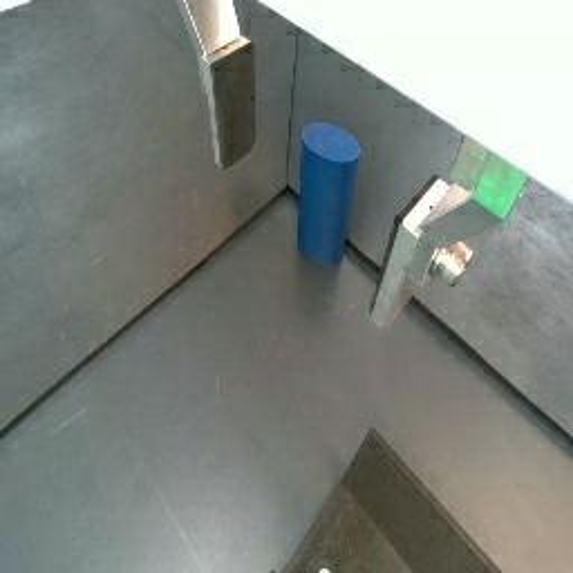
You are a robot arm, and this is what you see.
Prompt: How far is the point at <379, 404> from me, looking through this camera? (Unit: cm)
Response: 29.8

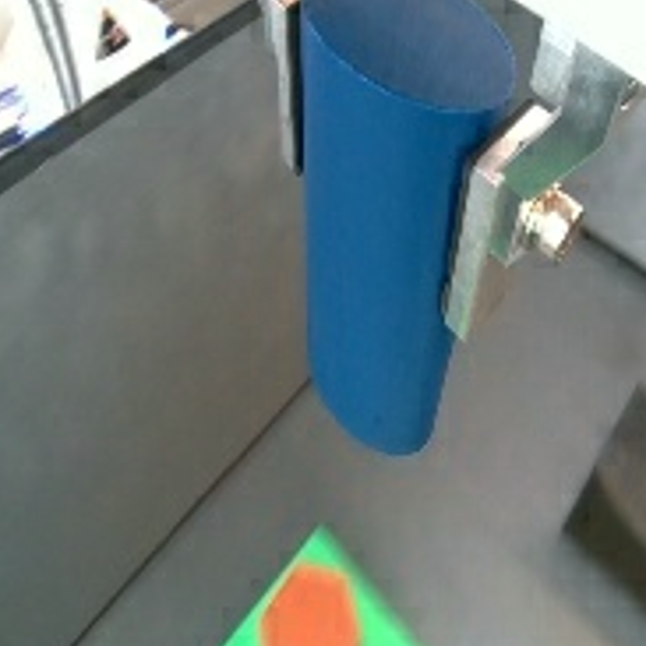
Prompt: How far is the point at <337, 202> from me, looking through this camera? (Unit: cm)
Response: 13.2

